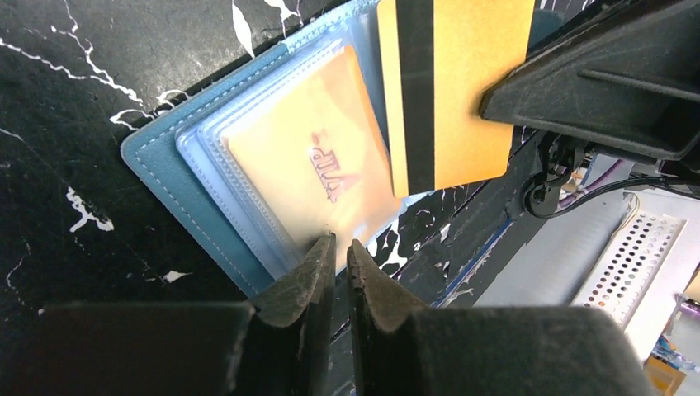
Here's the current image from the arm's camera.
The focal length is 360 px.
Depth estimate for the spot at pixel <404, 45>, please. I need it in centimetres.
12.9 centimetres
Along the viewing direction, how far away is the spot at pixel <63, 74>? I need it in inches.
3.3 inches
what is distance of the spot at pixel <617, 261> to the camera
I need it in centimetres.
65.8 centimetres
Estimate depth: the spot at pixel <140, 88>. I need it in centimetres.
9.5 centimetres
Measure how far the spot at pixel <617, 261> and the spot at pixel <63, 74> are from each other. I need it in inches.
32.5 inches
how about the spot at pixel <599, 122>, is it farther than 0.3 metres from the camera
no
